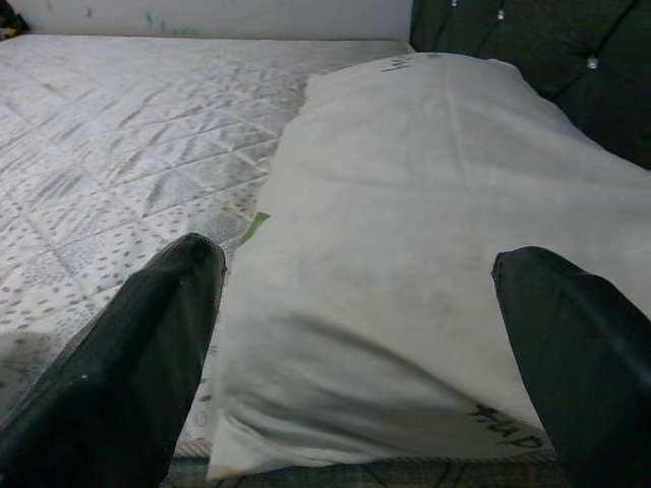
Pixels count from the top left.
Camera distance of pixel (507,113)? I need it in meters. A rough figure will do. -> 0.33 meters
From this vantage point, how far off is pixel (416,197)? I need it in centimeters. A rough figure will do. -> 26 centimeters
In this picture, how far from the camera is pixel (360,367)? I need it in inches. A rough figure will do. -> 9 inches
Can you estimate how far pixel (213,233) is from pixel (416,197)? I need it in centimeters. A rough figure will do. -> 29 centimeters
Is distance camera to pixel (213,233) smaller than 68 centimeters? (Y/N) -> Y
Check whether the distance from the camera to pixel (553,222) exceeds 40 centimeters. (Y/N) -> N
